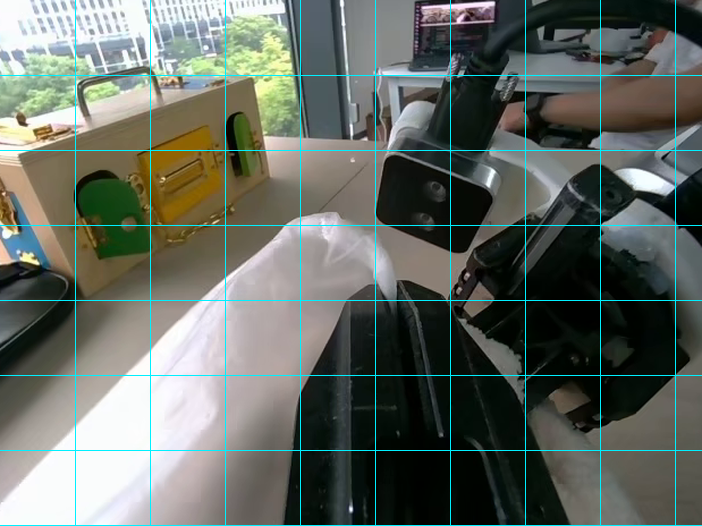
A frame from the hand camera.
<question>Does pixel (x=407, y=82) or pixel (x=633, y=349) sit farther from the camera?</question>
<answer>Pixel (x=407, y=82).</answer>
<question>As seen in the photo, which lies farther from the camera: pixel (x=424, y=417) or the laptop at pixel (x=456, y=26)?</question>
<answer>The laptop at pixel (x=456, y=26).</answer>
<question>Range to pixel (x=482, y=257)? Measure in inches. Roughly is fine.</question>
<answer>Approx. 5 inches.</answer>
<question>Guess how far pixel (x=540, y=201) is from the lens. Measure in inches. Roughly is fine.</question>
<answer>Approx. 6 inches.</answer>
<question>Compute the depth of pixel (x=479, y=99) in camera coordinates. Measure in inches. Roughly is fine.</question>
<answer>Approx. 5 inches.</answer>
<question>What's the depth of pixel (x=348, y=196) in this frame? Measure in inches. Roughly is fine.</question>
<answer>Approx. 21 inches.</answer>
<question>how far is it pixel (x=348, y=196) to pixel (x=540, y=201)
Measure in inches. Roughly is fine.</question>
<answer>Approx. 16 inches.</answer>
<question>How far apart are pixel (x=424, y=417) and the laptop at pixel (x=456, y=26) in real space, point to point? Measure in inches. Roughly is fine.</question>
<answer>Approx. 47 inches.</answer>
